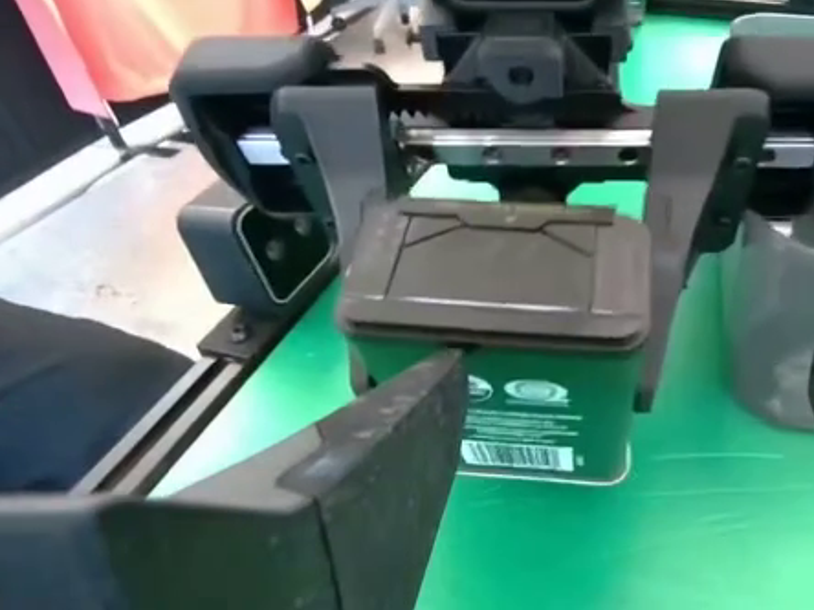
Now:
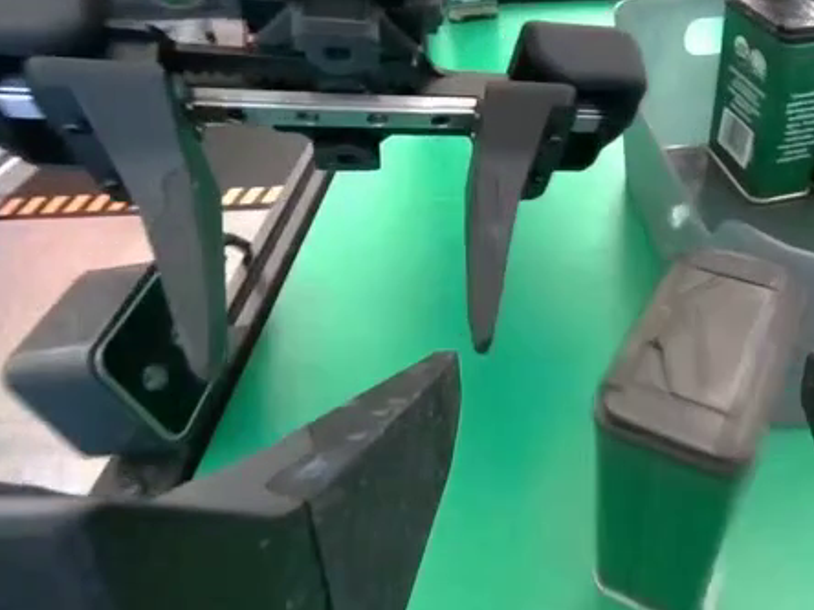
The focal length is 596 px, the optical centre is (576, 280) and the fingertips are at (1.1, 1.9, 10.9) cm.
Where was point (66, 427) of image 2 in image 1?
[207, 273]
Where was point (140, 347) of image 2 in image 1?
[270, 224]
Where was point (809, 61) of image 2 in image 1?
out of view
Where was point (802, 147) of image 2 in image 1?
out of view
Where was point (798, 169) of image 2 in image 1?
out of view
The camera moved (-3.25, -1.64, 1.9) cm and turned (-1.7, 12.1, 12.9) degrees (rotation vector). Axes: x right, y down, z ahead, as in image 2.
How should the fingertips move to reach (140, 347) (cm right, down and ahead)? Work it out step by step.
Match in image 1: (270, 224)
Lens distortion: small
With the camera's turn undone = (270, 224) rotated by (1.7, -12.1, -12.9) degrees = (81, 292)
Shift in x = 81 - 140 = -59 px
Pixels from centre = 81 - 576 = -495 px
Depth = (focal length * move right - pixels from centre * move ahead) / shift = (596 * (-3.25) - (-495) * 1.9) / (-59) = (-1937 - (-940.5)) / (-59) = -996.5 / (-59) = 16.9 cm
Right of the camera = (x - centre x) * depth / focal length = (140 - 576) * 16.9 / 596 = -12.4 cm
Down from the camera = (y - centre y) * depth / focal length = (347 - 280) * 16.9 / 596 = 1.9 cm
From the fingertips = (right, down, depth) - fingertips = (-12.4, 1.9, 16.9) - (1.1, 1.9, 10.9) = (-13.5, 0.0, 6.0) cm
Between the fingers? no
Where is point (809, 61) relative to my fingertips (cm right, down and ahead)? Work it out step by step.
Match in image 1: out of view, so can't triangulate
Depth by eye ≈ 24.2 cm
Right of the camera = (x - centre x) * depth / focal length = (809 - 576) * 24.2 / 596 = 9.5 cm
Down from the camera = (y - centre y) * depth / focal length = (61 - 280) * 24.2 / 596 = -8.9 cm
From the fingertips = (right, down, depth) - fingertips = (9.5, -8.9, 24.2) - (1.1, 1.9, 10.9) = (8.4, -10.8, 13.3) cm
Between the fingers? no
